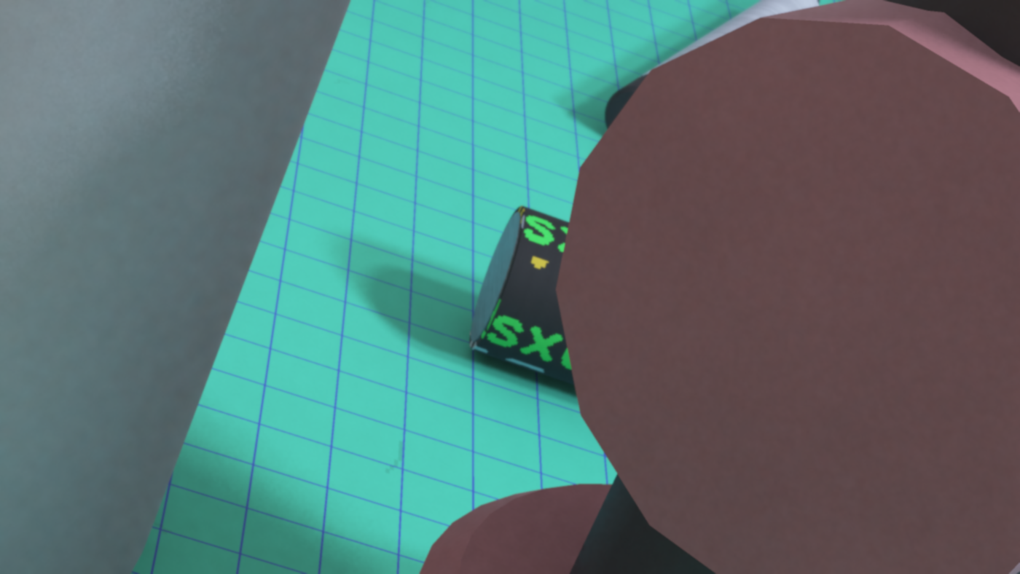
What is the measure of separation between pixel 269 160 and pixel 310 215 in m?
0.146

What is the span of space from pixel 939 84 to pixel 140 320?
105mm

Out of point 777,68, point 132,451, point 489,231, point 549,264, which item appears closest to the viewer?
point 777,68

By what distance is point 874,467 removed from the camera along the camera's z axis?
0.804 feet

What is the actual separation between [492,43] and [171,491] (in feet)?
0.709

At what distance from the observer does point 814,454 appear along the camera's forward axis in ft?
0.816

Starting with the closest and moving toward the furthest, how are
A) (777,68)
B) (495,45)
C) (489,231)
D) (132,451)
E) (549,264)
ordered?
(777,68)
(132,451)
(549,264)
(489,231)
(495,45)

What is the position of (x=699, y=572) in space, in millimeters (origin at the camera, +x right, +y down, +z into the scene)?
(21, 32, 271)

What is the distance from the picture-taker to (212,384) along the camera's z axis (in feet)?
1.241

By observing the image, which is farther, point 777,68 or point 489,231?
point 489,231

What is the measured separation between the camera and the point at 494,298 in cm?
40.8

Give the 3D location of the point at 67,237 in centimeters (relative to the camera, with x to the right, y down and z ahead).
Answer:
(-5.0, -0.6, 27.8)

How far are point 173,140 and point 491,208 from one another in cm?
19.6

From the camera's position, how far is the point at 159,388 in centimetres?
30.2

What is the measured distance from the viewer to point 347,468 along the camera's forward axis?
372 millimetres

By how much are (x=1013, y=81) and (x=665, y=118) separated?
0.120 ft

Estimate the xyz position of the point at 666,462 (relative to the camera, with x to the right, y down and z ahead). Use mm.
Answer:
(17, 19, 259)

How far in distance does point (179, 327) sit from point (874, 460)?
0.094 meters

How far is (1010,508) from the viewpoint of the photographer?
0.238 m

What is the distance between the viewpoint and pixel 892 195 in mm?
238

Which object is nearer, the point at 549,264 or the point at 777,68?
the point at 777,68

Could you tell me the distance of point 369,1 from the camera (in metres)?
0.538

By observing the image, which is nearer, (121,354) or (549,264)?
(121,354)
